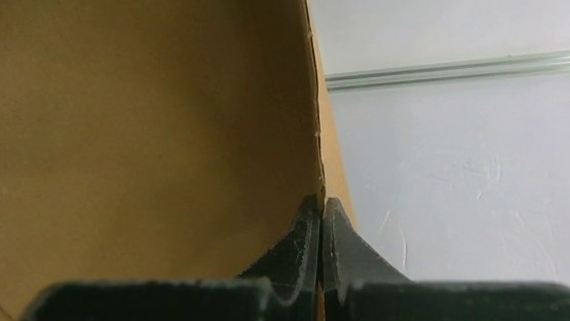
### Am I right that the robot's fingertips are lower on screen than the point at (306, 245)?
No.

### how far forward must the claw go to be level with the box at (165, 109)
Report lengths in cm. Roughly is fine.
5 cm from the fingertips.

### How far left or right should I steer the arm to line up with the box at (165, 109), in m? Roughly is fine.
About 0.07 m to the left, I think.

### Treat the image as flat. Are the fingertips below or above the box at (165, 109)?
In the image, the fingertips are below the box at (165, 109).

